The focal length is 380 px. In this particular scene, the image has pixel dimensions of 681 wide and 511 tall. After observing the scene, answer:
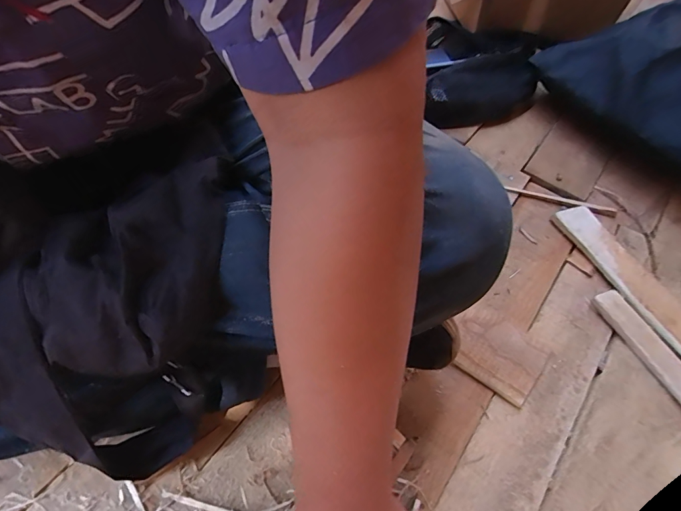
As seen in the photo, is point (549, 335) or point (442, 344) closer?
point (442, 344)

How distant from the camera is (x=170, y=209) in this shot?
23.7cm

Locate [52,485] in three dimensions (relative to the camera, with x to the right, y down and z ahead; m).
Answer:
(-0.245, 0.195, 0.318)

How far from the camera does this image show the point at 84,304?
0.734 feet

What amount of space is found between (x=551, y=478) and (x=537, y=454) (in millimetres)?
20

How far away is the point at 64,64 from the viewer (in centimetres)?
17.8

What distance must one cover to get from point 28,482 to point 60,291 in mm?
214

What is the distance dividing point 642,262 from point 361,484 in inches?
17.61

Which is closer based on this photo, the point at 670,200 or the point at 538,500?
the point at 538,500

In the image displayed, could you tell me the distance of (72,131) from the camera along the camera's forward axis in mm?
230

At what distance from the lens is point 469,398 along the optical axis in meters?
0.374

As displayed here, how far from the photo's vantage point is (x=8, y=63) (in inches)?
6.65

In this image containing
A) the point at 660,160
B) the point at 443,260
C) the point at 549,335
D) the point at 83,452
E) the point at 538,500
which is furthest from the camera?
the point at 660,160

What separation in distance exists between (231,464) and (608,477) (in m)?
0.331

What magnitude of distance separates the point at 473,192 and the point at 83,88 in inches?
8.43

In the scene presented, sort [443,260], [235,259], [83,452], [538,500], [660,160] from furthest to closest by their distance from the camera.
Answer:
[660,160] > [538,500] > [83,452] > [235,259] > [443,260]

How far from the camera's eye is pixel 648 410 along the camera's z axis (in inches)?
14.62

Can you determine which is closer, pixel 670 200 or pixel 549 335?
pixel 549 335

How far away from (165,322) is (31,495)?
234 mm

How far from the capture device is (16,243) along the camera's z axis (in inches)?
10.03

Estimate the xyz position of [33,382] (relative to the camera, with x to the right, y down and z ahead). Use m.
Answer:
(-0.197, 0.081, 0.240)

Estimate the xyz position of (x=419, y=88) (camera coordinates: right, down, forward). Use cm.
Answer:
(2.8, -6.0, 13.9)

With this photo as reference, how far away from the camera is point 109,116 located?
0.226 m
